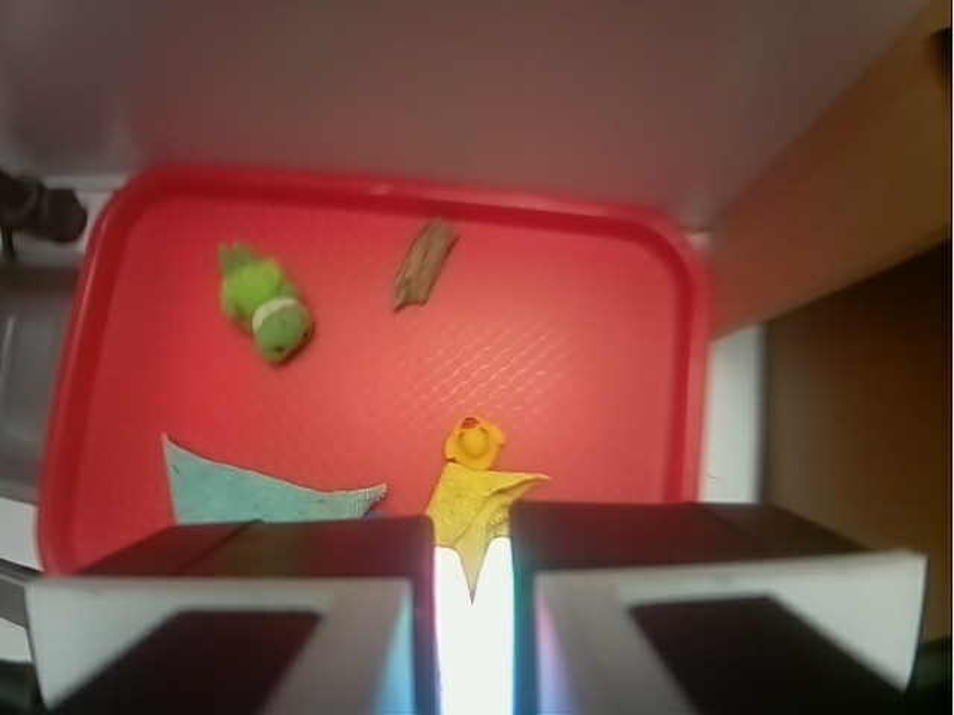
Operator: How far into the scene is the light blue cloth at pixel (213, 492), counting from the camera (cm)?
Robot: 29.8 centimeters from the camera.
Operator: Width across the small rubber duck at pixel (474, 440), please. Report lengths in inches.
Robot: Around 1.2 inches, I'd say.
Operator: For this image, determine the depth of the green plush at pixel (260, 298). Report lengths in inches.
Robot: 11.6 inches, roughly.
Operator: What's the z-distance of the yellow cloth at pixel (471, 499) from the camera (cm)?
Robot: I'd estimate 27.8 centimeters.
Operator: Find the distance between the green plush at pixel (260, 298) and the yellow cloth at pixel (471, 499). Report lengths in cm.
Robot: Somewhere around 17.3 centimeters.
